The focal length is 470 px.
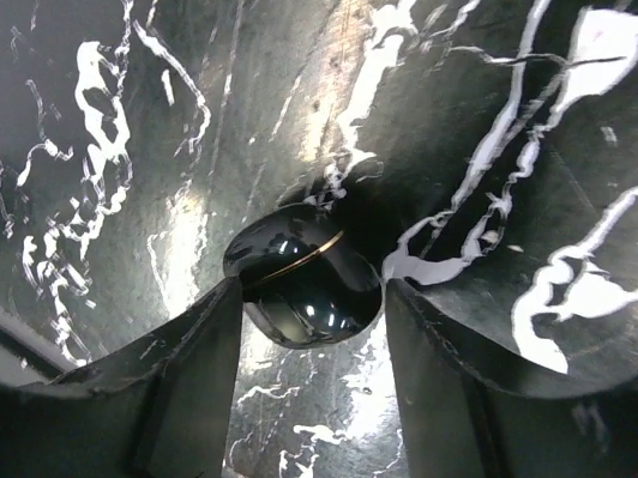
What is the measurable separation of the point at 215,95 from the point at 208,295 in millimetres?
64

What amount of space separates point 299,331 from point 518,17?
100mm

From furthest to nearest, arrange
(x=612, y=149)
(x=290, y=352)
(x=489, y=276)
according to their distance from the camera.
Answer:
(x=290, y=352), (x=489, y=276), (x=612, y=149)

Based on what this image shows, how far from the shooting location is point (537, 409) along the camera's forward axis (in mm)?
45

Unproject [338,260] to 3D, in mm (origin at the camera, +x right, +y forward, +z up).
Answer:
(6, 134, -6)

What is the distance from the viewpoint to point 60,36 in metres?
0.164

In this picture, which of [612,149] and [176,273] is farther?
[176,273]

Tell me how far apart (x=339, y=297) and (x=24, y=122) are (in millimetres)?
160

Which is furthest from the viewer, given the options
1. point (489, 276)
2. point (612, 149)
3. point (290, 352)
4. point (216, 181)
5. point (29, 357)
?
point (29, 357)

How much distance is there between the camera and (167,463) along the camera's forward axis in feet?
0.239

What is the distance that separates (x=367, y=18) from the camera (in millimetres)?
116

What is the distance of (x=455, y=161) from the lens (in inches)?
4.86

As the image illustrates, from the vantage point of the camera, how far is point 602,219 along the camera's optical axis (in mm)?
114

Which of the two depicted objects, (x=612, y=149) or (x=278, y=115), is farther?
(x=278, y=115)

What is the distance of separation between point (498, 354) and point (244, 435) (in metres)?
0.185

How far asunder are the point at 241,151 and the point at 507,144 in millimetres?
82

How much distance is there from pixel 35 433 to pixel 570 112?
0.115m

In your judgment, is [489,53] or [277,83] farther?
[277,83]

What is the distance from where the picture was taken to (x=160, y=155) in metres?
0.170

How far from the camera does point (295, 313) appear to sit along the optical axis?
0.454ft

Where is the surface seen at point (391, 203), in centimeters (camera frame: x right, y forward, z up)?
(2.1, 13.8, 1.1)

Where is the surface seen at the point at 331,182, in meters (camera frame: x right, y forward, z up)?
(0.004, 0.144, 0.017)

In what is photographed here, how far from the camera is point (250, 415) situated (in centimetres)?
22.7
